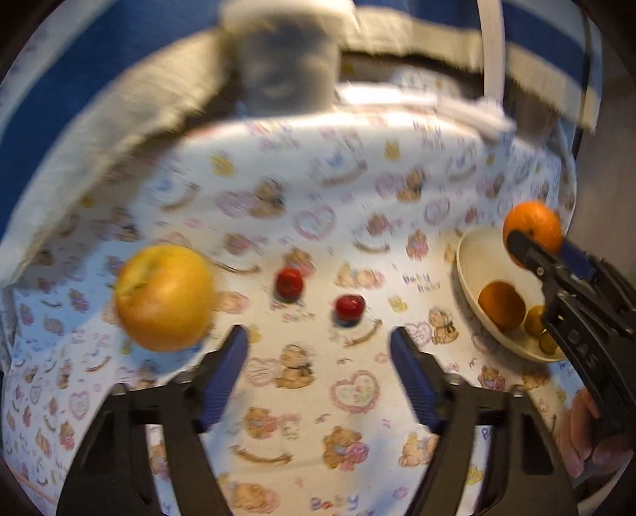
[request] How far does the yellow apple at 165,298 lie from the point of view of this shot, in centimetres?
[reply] 13.7 centimetres
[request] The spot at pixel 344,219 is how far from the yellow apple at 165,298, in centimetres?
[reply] 16.2 centimetres
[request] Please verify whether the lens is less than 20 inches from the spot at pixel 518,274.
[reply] yes
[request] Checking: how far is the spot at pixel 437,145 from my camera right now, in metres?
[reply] 0.181 metres
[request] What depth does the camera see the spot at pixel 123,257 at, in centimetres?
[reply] 18.1 centimetres
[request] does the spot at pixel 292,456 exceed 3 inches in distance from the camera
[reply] yes
